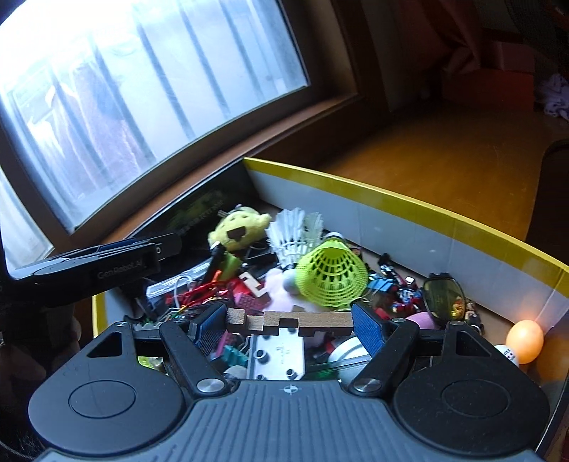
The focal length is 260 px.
the spot at pixel (115, 160) depth (from camera): 18.9 inches
farthest of the yellow-rimmed box seen at (409, 209) and the spot at pixel (325, 371): the yellow-rimmed box seen at (409, 209)
the yellow plush toy distance from lens: 14.3 inches
the spot at pixel (329, 50) distance from viewpoint: 20.3 inches
notched wooden block position in the image: (290, 323)
white shuttlecock pixel: (295, 231)
